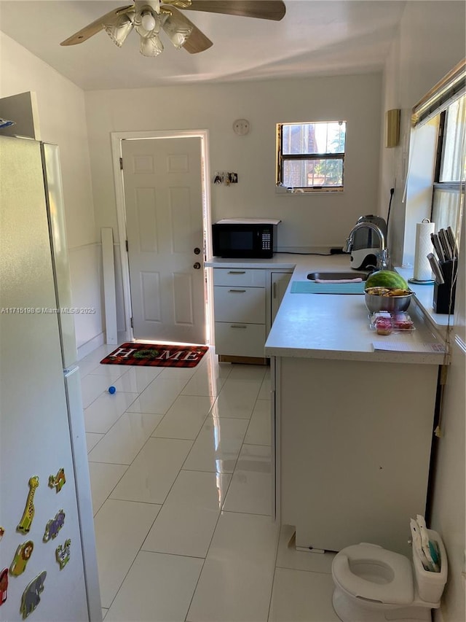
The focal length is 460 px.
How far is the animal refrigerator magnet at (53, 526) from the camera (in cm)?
124.1
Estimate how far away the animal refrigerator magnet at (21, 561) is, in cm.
110.0
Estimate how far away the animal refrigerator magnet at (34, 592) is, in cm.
114.2
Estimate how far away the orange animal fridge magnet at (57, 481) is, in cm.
125.5
